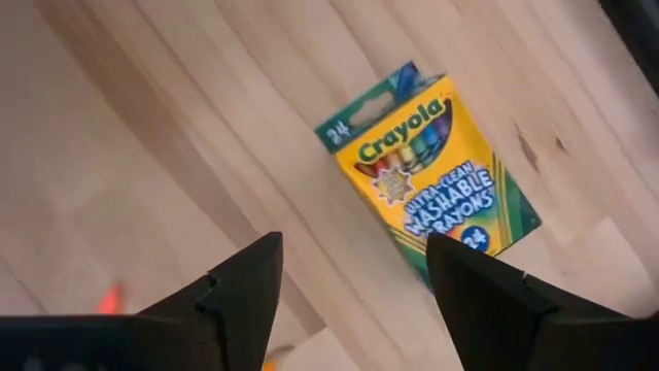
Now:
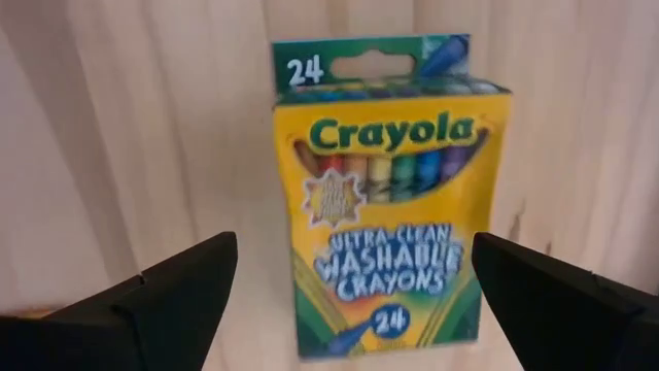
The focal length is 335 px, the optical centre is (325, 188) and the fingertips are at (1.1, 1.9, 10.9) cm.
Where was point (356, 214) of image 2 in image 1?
[410, 185]
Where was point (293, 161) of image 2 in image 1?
[359, 175]
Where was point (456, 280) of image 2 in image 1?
[498, 190]
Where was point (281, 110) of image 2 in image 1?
[339, 153]
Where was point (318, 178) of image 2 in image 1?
[377, 177]
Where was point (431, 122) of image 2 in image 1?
[416, 113]
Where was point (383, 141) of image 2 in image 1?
[398, 138]
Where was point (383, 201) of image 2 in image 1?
[420, 169]
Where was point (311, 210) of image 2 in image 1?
[384, 197]
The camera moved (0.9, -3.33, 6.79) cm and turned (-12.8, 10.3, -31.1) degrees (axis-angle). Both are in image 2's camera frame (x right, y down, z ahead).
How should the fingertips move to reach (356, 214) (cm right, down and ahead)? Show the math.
Match in image 1: (410, 185)
Lens distortion: small
With the camera's turn undone = (410, 185) rotated by (12.8, -10.3, 31.1) degrees = (361, 142)
Disparity in y = 142 - 214 = -72 px
Pixels from centre = 142 - 188 = -46 px
Depth = (focal length · move down - pixels from centre · move ahead) / disparity = (335 · (-3.33) - (-46) · 6.79) / (-72) = (-1115.55 - (-312.34)) / (-72) = -803.21 / (-72) = 11.2 cm
Right of the camera = (x - centre x) · depth / focal length = (356 - 325) · 11.2 / 335 = 1.0 cm
Down from the camera = (y - centre y) · depth / focal length = (214 - 188) · 11.2 / 335 = 0.9 cm
Offset = (right, down, depth) - fingertips = (1.0, 0.9, 11.2) - (1.1, 1.9, 10.9) = (-0.1, -1.0, 0.3) cm
Is that point where the fingertips would close? maybe
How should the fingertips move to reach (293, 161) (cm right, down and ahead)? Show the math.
Match in image 1: (359, 175)
Lens distortion: small
With the camera's turn undone = (359, 175) rotated by (12.8, -10.3, 31.1) degrees = (324, 106)
Disparity in y = 106 - 161 = -55 px
Pixels from centre = 106 - 188 = -82 px
Depth = (focal length · move down - pixels from centre · move ahead) / disparity = (335 · (-3.33) - (-82) · 6.79) / (-55) = (-1115.55 - (-556.78)) / (-55) = -558.77 / (-55) = 10.2 cm
Right of the camera = (x - centre x) · depth / focal length = (293 - 325) · 10.2 / 335 = -1.0 cm
Down from the camera = (y - centre y) · depth / focal length = (161 - 188) · 10.2 / 335 = -0.8 cm
Offset = (right, down, depth) - fingertips = (-1.0, -0.8, 10.2) - (1.1, 1.9, 10.9) = (-2.1, -2.7, -0.7) cm
Is that point where the fingertips would close? no
